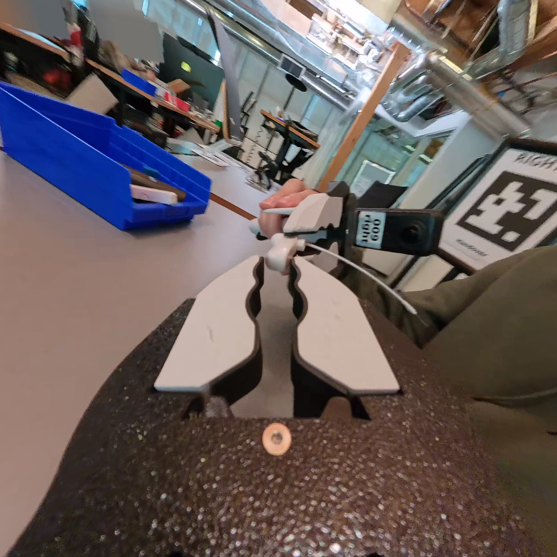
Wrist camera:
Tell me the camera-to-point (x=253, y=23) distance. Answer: About 4.841 m
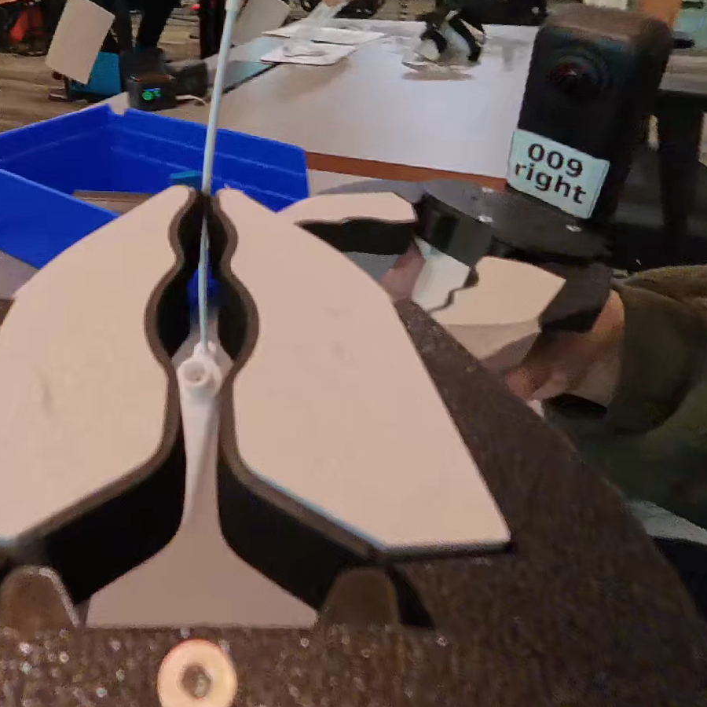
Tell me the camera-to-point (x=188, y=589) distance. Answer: About 0.329 m
